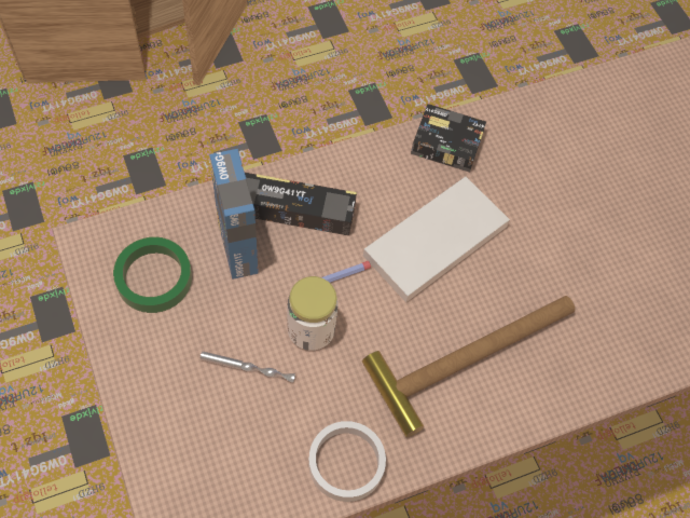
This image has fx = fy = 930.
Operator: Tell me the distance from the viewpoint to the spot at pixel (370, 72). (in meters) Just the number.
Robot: 2.17
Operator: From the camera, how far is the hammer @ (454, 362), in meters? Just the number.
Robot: 1.17
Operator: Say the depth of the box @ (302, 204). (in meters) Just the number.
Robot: 1.25
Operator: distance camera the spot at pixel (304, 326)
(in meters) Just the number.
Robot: 1.12
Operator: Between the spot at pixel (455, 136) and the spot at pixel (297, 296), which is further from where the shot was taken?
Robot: spot at pixel (455, 136)
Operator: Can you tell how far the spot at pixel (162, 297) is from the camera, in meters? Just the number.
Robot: 1.19
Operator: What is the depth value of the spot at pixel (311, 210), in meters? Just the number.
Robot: 1.25
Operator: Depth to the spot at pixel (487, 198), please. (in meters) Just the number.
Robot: 1.29
